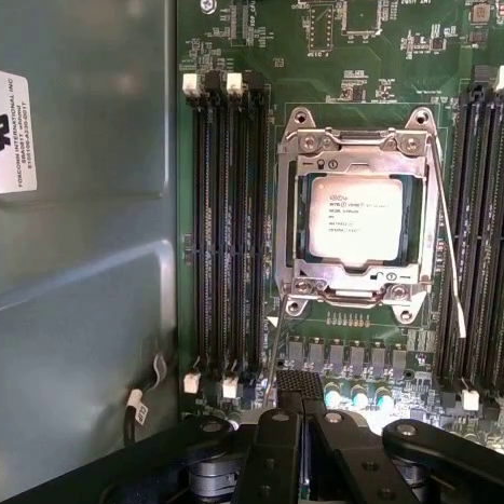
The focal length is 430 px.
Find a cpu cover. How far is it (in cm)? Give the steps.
Position in the image: (355, 157)
Endpoints: (354, 306), (360, 130)
Span in pixels = sqrt((360 - 354)^2 + (306 - 130)^2) = 176 px
Real span ≈ 8.3 cm
Depth = focal length * real span / span in pixels = 430 * 8.3 / 176 = 20.3 cm
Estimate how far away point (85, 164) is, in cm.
14.3
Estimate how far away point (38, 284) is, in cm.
12.5
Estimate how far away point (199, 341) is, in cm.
22.9
